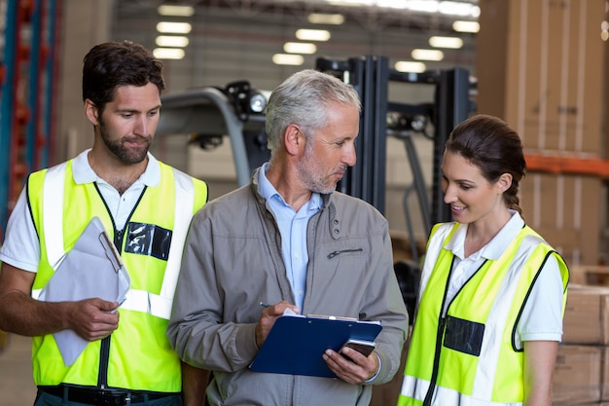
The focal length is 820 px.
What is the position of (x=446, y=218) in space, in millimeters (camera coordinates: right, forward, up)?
(776, 4484, -85)

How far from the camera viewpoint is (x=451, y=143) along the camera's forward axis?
95.0 inches

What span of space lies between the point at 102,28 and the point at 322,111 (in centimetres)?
1564

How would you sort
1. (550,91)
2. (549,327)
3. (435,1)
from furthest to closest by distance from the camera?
(435,1), (550,91), (549,327)

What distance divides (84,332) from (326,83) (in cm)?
96

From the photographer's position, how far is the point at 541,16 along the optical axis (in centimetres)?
537

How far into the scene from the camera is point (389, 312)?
232 cm

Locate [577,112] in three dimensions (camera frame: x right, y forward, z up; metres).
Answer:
(1.85, 5.55, 0.61)

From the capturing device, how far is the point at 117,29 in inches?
873

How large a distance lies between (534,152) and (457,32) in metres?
18.7

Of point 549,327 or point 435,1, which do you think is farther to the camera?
point 435,1

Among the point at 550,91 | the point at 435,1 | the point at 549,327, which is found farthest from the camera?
the point at 435,1

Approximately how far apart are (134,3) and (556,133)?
1837cm

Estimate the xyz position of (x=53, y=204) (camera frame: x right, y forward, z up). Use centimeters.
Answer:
(-75, 244, -1)

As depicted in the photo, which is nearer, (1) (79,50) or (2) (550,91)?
(2) (550,91)

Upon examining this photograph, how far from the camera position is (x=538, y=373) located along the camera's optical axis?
2197mm

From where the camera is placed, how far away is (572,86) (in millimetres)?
5543

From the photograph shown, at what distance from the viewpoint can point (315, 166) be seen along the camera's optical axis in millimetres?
2270

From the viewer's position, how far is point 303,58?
23500 millimetres

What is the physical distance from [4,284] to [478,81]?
3.85 meters

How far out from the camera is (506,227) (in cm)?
240

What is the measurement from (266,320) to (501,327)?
681mm

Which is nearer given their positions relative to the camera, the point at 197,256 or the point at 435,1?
the point at 197,256
